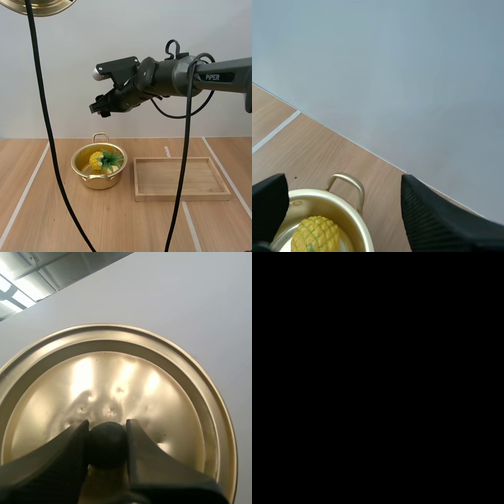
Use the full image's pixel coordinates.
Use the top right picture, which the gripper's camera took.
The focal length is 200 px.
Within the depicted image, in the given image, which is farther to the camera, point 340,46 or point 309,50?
point 309,50

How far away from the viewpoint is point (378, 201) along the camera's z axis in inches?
12.91

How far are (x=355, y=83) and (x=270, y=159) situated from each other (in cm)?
21.8

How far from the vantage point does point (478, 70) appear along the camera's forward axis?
0.590 feet

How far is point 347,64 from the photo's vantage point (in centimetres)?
26.3

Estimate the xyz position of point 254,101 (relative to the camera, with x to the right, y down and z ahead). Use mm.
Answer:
(-279, -54, 444)

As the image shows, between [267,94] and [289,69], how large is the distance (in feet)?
0.523

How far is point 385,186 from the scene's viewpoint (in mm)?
346

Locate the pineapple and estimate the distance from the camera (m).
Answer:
(316, 234), 0.225 m

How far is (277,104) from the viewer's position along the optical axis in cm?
44.6

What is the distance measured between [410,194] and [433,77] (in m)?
0.143

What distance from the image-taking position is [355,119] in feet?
1.120

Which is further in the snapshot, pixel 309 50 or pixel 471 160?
pixel 309 50

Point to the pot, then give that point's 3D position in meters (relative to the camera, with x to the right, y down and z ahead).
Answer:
(350, 207), at (-0.033, 0.100, 0.246)

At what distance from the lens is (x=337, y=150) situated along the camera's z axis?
0.384 meters

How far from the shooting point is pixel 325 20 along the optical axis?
9.16 inches

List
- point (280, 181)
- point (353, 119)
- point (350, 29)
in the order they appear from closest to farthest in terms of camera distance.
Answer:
point (280, 181), point (350, 29), point (353, 119)

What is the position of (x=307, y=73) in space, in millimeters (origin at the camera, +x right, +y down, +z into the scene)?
(-115, -86, 326)

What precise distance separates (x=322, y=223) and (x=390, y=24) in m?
0.231
